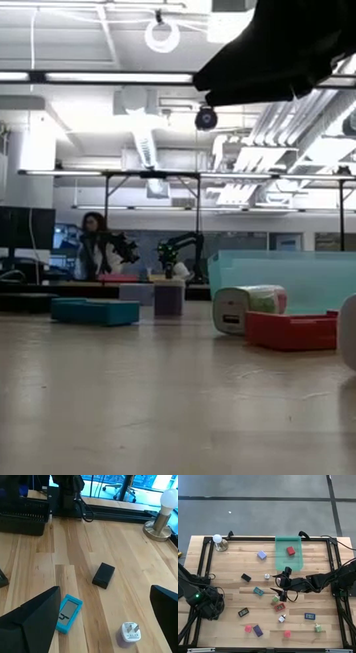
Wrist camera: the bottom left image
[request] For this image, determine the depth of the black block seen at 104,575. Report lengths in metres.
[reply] 0.359 m.
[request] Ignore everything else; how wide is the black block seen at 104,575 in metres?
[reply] 0.035 m.
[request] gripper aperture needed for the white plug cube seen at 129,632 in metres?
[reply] 0.032 m.
